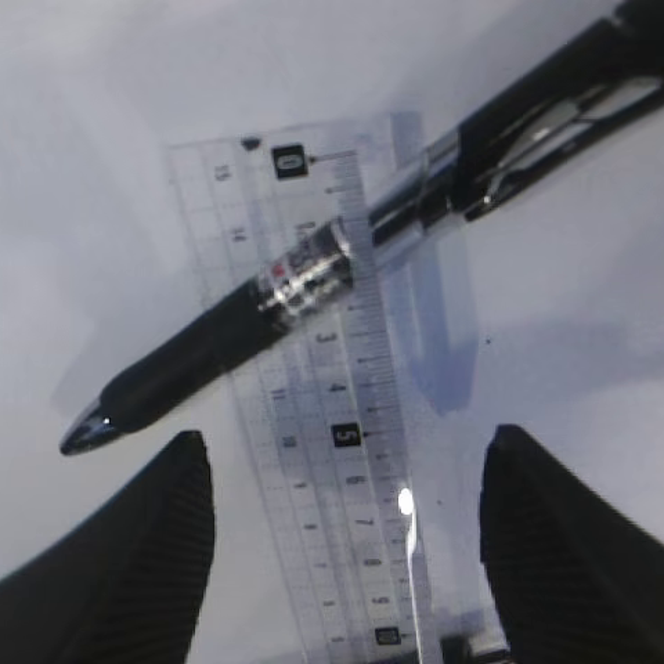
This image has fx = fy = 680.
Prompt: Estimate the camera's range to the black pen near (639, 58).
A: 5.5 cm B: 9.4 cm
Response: B: 9.4 cm

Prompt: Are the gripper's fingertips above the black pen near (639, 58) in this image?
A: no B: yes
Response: A: no

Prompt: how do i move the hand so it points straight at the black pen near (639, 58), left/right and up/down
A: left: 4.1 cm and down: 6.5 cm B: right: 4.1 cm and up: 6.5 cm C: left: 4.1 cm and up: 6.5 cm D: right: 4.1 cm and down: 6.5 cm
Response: B: right: 4.1 cm and up: 6.5 cm

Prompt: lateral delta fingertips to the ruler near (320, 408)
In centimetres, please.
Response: Left: 0.4 cm.

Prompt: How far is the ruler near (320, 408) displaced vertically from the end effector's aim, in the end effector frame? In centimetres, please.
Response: Up: 0.6 cm.

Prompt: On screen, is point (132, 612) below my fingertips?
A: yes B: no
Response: A: yes

